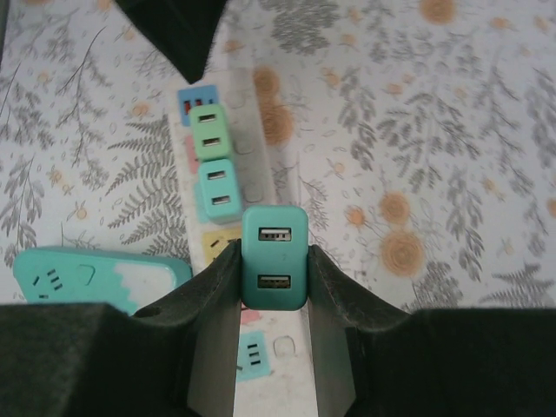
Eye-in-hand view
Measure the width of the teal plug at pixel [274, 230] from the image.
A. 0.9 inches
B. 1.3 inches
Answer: A. 0.9 inches
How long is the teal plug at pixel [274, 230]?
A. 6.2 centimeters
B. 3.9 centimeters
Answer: B. 3.9 centimeters
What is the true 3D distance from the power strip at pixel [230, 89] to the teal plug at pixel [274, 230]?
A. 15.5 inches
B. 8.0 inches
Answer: B. 8.0 inches
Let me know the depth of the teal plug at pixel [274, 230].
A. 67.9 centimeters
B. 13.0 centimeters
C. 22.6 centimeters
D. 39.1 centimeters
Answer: B. 13.0 centimeters
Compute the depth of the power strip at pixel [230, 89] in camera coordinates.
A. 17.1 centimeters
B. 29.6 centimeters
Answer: B. 29.6 centimeters
